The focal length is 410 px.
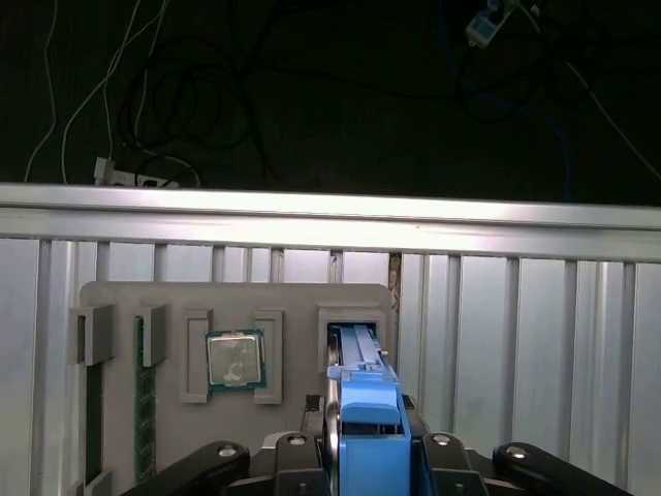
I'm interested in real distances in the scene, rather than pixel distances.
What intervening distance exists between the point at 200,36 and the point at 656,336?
4.016ft

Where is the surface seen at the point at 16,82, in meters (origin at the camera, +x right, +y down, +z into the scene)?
(-0.891, -0.485, 1.145)

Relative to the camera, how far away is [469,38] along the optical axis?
110.3 cm

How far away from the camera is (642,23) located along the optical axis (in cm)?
110.6

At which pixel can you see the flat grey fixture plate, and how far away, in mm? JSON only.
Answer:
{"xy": [124, 300], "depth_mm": 267}

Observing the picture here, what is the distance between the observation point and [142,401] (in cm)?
25.3

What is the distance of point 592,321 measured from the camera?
27.7 cm

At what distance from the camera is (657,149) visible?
111.5cm

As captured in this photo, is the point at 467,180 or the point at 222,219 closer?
the point at 222,219

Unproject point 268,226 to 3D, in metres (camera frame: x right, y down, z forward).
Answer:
(-0.043, -0.018, 0.279)

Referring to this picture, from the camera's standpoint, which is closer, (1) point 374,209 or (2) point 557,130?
(1) point 374,209

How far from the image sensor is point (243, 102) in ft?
3.688

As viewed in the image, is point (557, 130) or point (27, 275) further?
point (557, 130)

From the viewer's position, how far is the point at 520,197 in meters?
1.121

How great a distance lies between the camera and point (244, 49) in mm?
1122

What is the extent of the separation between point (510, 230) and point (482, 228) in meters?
0.019

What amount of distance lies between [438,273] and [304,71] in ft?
3.268

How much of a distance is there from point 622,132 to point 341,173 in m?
0.785
